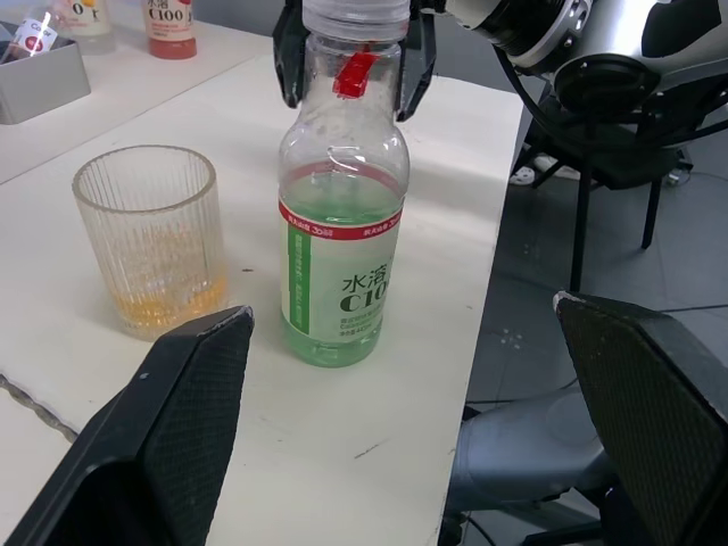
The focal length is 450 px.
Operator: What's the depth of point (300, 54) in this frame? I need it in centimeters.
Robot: Roughly 19.6 cm.
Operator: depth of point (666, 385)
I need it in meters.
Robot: It's 0.065 m away.
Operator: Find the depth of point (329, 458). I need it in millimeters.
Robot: Point (329, 458) sits about 226 mm away.
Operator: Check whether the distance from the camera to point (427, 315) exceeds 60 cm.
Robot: no
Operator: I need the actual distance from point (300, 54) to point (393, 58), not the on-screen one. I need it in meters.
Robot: I'd say 0.048 m.
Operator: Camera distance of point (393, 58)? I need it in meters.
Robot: It's about 0.171 m away.
